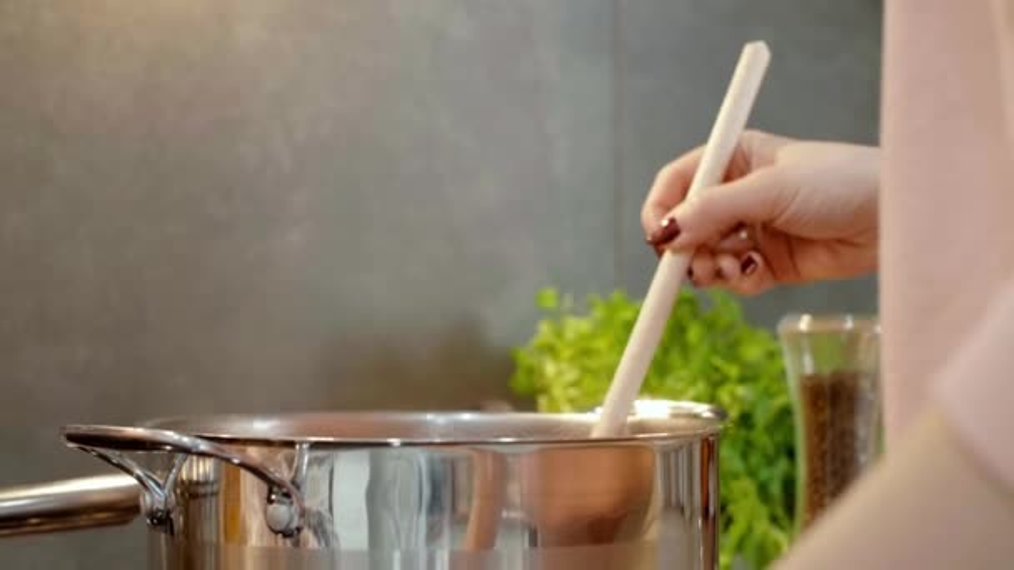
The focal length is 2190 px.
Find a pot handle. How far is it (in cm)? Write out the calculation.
Pixel: (184, 445)
Endpoints: (62, 430), (304, 507)
Span in pixels = sqrt((304 - 62)^2 + (507 - 430)^2) = 254 px
Physical span: about 9.5 cm
Distance = focal length * physical span / span in pixels = 2190 * 9.5 / 254 = 81.9 cm
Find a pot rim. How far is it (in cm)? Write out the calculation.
Pixel: (441, 425)
Endpoints: (145, 425), (726, 420)
Span in pixels = sqrt((726 - 145)^2 + (425 - 420)^2) = 581 px
Physical span: about 25.0 cm
Distance = focal length * physical span / span in pixels = 2190 * 25.0 / 581 = 94.2 cm
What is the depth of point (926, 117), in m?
0.679
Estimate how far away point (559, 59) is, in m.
1.371
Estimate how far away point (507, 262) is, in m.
1.346
